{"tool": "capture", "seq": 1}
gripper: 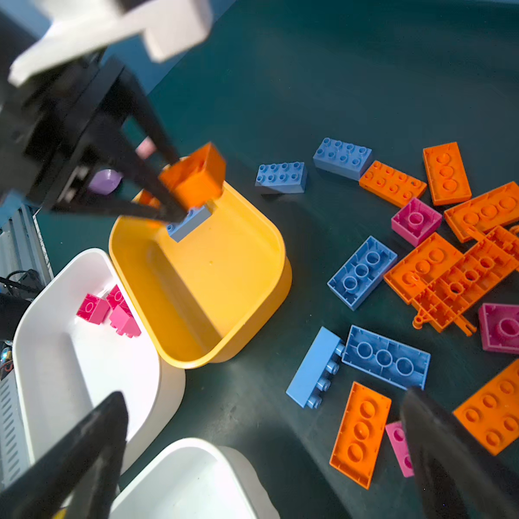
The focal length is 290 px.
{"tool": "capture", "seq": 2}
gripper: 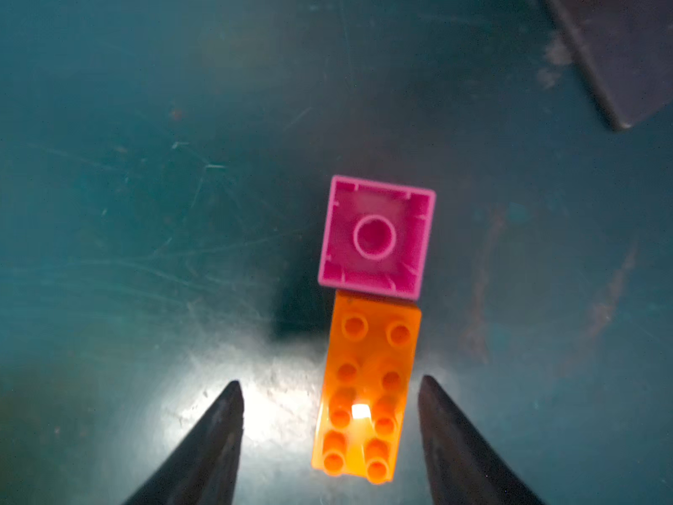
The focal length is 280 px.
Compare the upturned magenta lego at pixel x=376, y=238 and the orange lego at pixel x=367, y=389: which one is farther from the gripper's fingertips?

The upturned magenta lego.

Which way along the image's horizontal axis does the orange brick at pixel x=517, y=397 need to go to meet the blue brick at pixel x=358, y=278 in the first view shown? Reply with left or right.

Left.

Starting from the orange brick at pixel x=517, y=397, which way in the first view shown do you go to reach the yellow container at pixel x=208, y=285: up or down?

Up.

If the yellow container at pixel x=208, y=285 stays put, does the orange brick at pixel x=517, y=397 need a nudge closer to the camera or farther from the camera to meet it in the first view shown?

Farther.

